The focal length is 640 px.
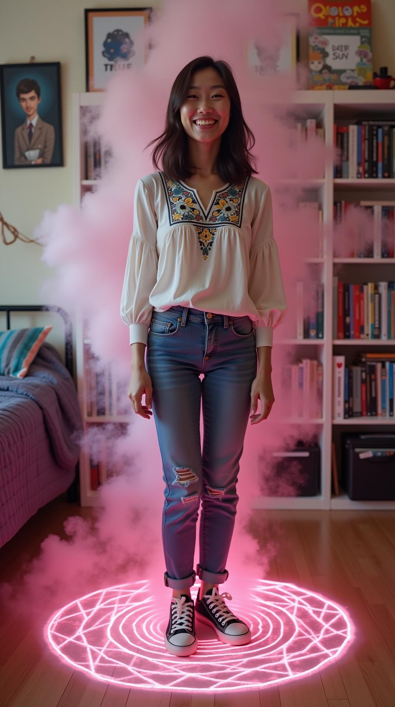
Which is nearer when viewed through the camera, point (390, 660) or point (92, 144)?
point (390, 660)

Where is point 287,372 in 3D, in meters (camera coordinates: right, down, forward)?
(0.37, 0.08, 2.63)

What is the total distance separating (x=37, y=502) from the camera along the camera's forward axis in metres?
2.19

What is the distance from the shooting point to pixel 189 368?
1.48 metres

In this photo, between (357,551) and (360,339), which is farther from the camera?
(360,339)

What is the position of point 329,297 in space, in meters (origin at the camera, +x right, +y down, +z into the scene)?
(0.53, -0.23, 2.57)

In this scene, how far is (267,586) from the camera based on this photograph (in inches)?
73.8

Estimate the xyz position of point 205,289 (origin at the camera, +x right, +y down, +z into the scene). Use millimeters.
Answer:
(17, -140, 1402)

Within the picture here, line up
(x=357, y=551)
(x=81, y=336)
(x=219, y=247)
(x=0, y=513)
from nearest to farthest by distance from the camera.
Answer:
(x=219, y=247), (x=0, y=513), (x=357, y=551), (x=81, y=336)

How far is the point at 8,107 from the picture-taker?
2.80 metres

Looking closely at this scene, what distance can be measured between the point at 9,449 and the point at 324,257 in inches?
55.7

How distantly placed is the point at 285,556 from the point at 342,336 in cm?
98

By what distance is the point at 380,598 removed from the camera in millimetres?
1794

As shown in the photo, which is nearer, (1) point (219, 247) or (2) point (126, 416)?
(1) point (219, 247)

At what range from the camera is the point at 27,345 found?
2617 millimetres

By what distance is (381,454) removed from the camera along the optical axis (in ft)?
8.54

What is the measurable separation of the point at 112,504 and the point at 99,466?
229 millimetres

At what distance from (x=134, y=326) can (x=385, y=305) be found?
148 cm

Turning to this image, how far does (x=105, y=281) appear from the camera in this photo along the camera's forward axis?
2.20m

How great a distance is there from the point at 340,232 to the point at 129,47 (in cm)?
119

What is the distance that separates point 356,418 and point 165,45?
5.28ft

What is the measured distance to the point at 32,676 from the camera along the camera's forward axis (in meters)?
1.42

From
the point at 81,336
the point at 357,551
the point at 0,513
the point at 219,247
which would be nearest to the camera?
the point at 219,247
